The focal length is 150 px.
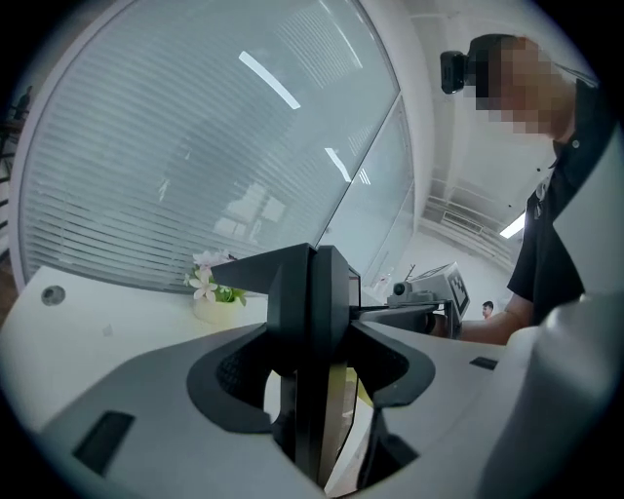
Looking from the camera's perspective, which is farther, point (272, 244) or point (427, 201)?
point (427, 201)

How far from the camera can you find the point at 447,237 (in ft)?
8.425

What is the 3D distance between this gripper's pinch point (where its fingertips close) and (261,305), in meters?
0.551

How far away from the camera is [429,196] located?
8.350 feet

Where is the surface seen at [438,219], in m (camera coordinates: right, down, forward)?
(2.804, -0.685, 2.631)

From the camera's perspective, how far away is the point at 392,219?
147.5 cm

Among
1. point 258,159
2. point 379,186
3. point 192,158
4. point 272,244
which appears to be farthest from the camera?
point 379,186

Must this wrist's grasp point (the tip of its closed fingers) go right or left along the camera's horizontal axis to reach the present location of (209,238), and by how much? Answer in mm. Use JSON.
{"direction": "left", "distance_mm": 325}

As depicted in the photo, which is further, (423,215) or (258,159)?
(423,215)

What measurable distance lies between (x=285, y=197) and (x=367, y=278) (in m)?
1.492

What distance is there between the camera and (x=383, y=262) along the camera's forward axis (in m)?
1.926

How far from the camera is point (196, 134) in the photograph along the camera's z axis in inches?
9.97

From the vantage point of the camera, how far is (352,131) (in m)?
0.582

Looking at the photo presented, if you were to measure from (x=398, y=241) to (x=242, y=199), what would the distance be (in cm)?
225.2

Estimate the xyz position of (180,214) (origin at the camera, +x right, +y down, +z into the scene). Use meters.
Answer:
(-0.355, -0.098, 0.318)

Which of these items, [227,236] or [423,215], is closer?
[227,236]

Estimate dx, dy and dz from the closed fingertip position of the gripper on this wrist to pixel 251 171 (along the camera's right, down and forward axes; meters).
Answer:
(-0.194, -0.299, 0.293)

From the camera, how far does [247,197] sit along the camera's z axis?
0.432 m

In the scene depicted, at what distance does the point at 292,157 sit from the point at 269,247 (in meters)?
0.349

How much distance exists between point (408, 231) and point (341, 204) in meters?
2.246

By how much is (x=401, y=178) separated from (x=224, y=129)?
4.920 feet

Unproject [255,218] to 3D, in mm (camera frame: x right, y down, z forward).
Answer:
(-192, -111, 486)

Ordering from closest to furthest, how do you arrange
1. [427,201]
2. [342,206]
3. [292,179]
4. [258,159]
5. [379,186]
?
[258,159], [292,179], [342,206], [379,186], [427,201]

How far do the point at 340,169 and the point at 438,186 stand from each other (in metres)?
3.050

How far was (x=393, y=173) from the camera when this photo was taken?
1.063m

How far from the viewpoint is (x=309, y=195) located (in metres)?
0.594

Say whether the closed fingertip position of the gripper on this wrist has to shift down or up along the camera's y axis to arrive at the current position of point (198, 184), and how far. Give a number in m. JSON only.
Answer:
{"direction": "up", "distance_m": 0.231}
